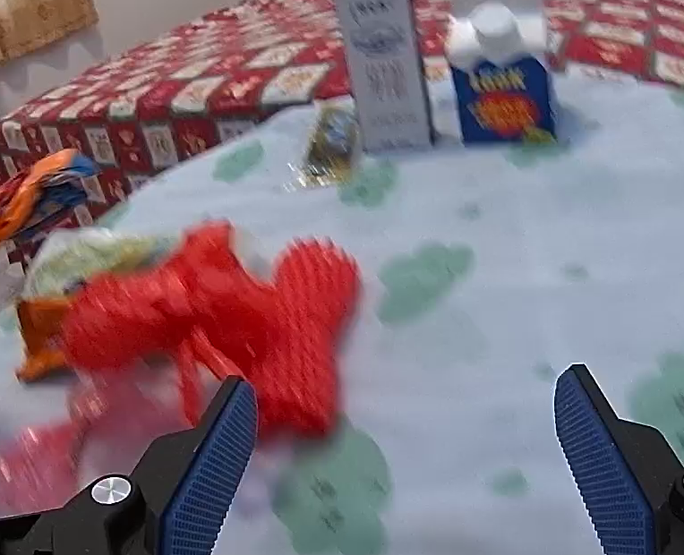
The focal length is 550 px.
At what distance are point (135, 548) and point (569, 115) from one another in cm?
42.0

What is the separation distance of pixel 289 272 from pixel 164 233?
15.0 centimetres

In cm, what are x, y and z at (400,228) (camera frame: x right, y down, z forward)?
(3.4, -2.9, 32.4)

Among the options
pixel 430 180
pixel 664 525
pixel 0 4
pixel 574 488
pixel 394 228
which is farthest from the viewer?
pixel 0 4

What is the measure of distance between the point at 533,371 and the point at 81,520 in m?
0.18

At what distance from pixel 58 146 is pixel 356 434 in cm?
111.5

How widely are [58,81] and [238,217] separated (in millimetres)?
2387

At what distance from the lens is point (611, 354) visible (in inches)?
8.08

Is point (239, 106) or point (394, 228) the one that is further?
point (239, 106)

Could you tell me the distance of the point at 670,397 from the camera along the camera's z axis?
178 millimetres

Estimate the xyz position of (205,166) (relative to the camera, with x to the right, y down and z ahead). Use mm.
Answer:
(-118, -93, 457)

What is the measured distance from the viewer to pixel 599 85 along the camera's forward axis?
1.399 feet

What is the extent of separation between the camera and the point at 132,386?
0.679ft

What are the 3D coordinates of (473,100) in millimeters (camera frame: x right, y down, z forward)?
(94, -129, 380)

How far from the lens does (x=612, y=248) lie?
10.18 inches

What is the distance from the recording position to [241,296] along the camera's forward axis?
0.704 ft

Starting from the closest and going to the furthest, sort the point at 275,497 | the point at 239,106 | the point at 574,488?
the point at 574,488, the point at 275,497, the point at 239,106

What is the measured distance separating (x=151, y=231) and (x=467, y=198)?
22.2cm

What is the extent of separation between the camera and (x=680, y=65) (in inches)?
21.17

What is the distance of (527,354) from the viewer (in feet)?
0.72

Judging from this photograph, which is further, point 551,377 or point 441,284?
point 441,284

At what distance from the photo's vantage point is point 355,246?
1.054 ft

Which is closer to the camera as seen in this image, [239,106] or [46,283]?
[46,283]
